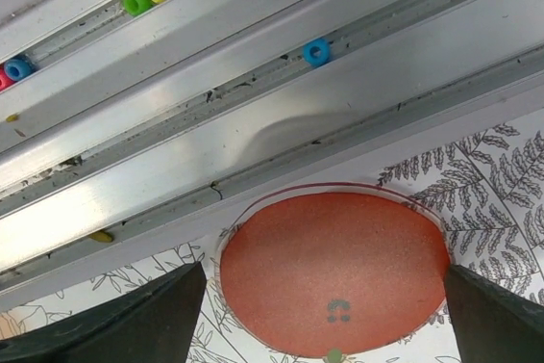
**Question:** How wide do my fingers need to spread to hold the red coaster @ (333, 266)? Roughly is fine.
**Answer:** about 8 centimeters

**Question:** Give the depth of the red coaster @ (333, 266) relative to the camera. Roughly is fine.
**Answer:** about 15 centimeters

